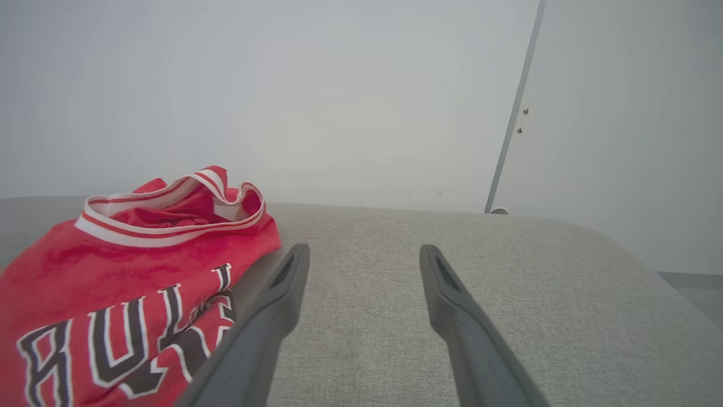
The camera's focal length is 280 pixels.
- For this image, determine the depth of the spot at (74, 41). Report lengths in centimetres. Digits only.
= 46.8
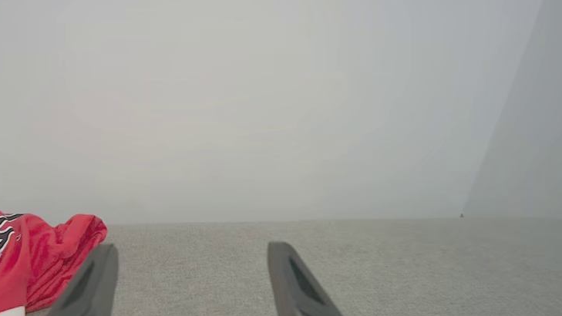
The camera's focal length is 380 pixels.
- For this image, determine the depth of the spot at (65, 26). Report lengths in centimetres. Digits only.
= 50.0
